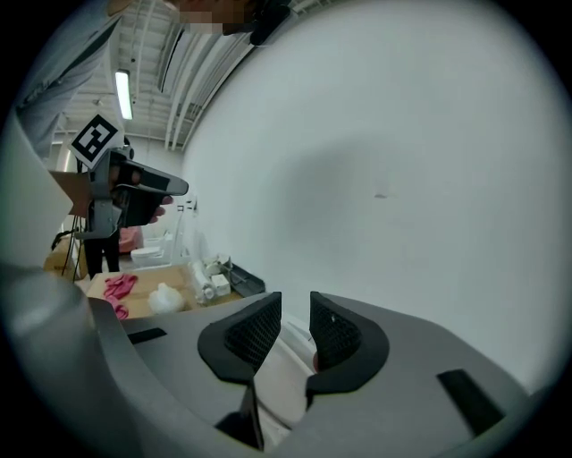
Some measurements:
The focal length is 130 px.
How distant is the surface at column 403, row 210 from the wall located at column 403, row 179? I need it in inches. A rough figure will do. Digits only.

3

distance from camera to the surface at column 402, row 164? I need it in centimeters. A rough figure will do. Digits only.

24

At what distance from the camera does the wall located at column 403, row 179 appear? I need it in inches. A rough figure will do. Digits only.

9

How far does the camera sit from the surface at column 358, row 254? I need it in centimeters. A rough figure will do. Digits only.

31

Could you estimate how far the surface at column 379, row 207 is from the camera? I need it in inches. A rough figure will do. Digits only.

11

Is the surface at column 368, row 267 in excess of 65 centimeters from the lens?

No.

